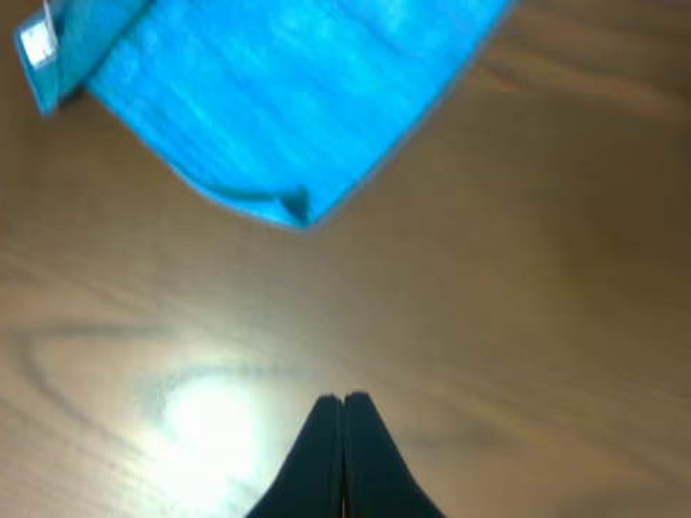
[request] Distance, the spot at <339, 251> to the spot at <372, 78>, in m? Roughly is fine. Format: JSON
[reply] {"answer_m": 0.10}
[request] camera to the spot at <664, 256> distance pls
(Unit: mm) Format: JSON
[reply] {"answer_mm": 239}
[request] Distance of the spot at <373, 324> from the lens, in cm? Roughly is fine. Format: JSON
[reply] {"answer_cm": 26}
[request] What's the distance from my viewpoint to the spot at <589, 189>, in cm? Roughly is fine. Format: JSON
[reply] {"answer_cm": 25}
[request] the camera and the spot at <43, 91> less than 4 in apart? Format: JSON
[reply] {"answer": false}
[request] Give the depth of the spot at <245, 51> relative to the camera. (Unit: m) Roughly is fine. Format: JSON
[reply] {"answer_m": 0.27}
